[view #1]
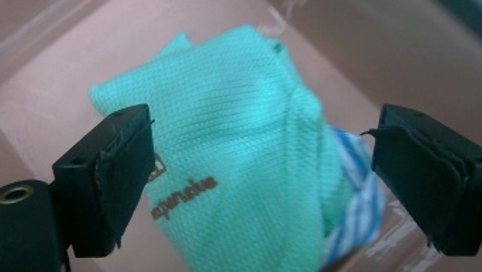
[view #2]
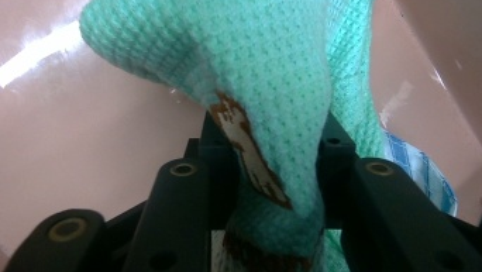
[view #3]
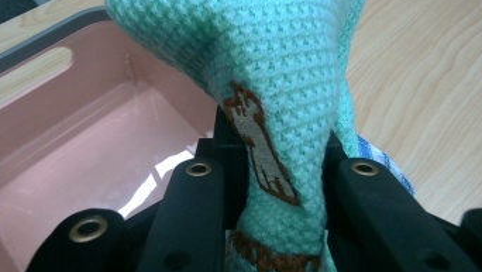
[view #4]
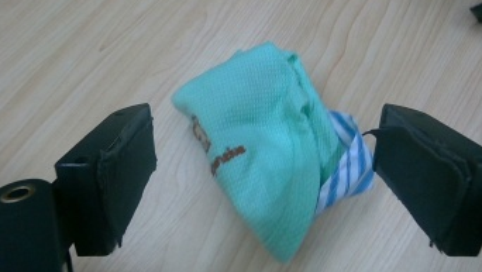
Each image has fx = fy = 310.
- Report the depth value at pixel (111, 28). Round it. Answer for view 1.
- ~19 centimeters
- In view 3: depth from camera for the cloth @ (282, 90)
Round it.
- ~8 centimeters
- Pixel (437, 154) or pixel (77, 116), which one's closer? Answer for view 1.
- pixel (437, 154)
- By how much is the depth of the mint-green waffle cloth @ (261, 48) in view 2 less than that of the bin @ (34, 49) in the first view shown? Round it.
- 12 centimeters
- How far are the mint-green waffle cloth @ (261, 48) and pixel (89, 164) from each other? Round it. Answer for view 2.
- ~8 centimeters
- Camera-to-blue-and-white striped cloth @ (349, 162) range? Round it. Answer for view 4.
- ~17 centimeters
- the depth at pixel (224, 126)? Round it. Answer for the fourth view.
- ~19 centimeters
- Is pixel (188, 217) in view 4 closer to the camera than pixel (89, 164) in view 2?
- no
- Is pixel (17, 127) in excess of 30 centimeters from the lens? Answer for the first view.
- no
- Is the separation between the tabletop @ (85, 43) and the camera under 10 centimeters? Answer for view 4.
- no
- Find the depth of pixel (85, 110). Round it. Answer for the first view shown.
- ~19 centimeters
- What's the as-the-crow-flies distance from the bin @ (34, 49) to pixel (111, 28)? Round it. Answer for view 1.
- ~5 centimeters
